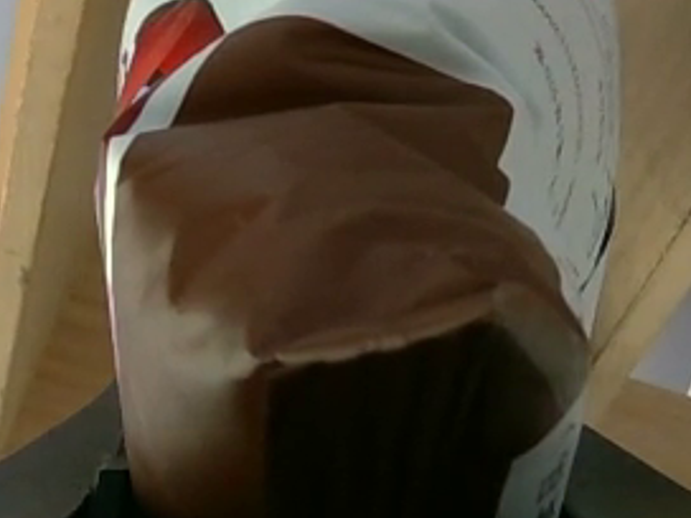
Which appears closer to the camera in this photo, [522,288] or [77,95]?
[522,288]

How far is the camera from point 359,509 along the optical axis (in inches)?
2.96

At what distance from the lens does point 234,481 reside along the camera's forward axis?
7.4 centimetres

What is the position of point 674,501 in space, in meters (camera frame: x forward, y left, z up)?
(0.083, -0.027, -0.020)

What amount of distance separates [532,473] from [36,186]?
0.914ft

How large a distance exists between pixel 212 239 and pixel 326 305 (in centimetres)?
1.3

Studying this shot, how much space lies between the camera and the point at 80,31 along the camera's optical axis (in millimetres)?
297

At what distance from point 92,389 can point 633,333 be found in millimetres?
255

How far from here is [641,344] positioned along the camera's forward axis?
34.9cm

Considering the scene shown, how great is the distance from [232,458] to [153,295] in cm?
1.5

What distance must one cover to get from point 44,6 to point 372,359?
254 mm

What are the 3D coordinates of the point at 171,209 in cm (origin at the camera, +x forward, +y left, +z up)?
(8.3, 1.5, 0.4)

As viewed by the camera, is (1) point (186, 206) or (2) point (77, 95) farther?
(2) point (77, 95)

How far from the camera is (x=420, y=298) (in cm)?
7.2

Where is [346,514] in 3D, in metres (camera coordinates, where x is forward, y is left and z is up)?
(0.075, 0.000, -0.019)

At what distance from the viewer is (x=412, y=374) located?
0.071 metres

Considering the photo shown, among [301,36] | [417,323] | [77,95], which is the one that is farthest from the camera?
[77,95]

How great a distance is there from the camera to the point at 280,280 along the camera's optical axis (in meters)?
0.074

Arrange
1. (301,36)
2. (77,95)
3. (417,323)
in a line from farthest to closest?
(77,95) > (301,36) > (417,323)

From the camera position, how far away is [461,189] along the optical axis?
8.6cm

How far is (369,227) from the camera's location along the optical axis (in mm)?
77

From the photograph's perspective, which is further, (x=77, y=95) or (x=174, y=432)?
(x=77, y=95)
